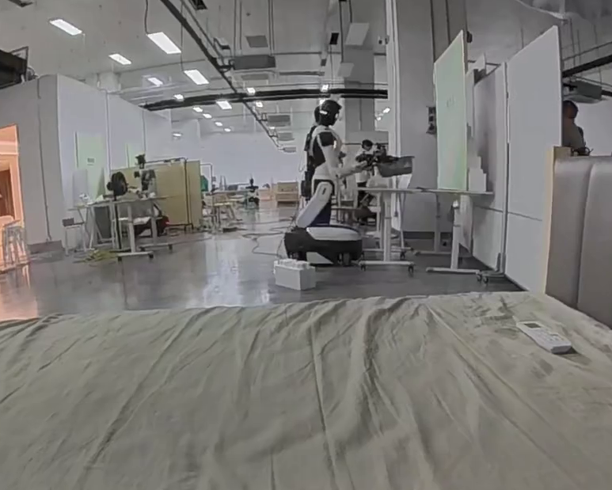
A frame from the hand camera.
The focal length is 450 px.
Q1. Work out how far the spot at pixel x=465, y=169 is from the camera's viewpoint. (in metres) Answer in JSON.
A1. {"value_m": 3.74}

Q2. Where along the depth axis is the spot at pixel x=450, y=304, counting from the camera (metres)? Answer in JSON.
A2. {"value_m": 1.00}

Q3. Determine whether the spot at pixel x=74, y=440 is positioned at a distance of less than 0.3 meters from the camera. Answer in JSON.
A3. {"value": false}

